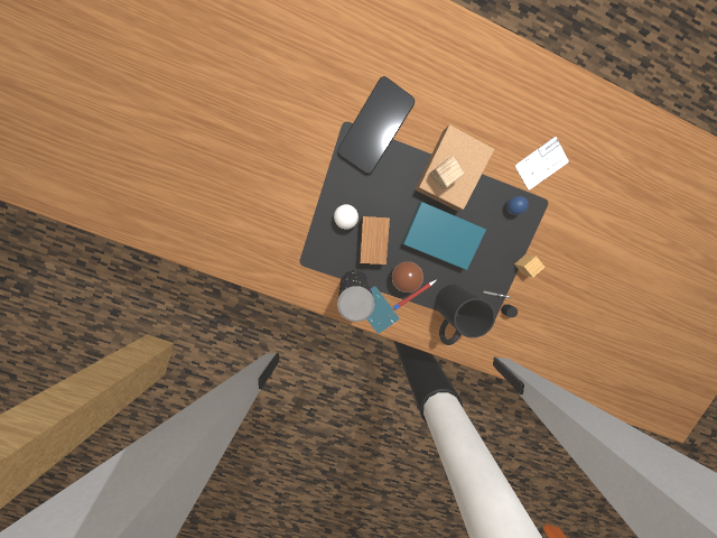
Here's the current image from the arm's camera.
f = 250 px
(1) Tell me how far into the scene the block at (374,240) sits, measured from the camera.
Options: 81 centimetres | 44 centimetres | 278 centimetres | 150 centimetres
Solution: 44 centimetres
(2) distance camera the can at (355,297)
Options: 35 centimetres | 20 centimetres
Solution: 35 centimetres
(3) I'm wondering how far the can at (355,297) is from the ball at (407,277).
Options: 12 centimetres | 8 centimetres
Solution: 12 centimetres
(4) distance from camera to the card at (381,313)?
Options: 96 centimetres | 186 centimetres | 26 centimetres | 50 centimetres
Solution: 50 centimetres
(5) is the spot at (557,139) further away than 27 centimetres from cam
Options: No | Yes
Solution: Yes
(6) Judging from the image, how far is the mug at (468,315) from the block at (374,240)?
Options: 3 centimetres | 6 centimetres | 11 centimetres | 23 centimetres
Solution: 23 centimetres
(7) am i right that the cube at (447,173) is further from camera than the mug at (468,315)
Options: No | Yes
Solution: No
